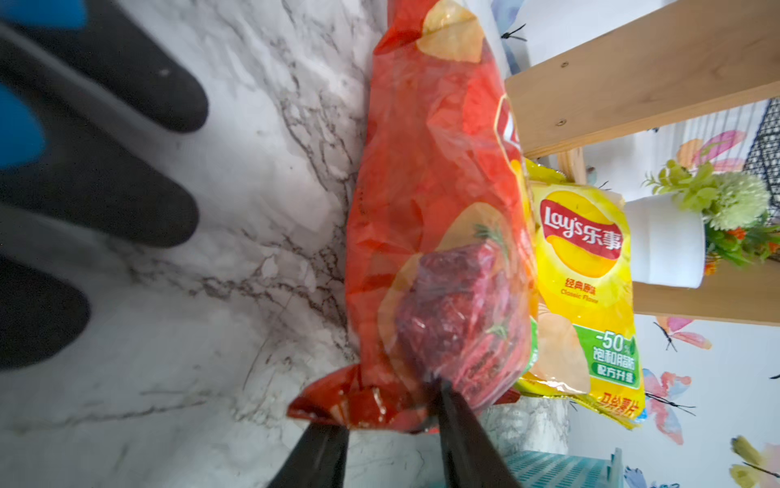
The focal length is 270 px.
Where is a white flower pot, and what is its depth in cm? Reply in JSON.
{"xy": [667, 229], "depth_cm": 34.4}
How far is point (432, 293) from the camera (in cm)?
8.7
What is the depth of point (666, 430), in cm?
63.9
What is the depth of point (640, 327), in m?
0.749
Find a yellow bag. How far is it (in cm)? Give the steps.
Position in the image: (586, 367)
Endpoints: (580, 403), (595, 188)
Span in pixels = sqrt((595 - 580)^2 + (403 - 188)^2) = 216 px
Physical span ≈ 16.2 cm
Depth = focal length * physical span / span in pixels = 270 * 16.2 / 216 = 20.2 cm
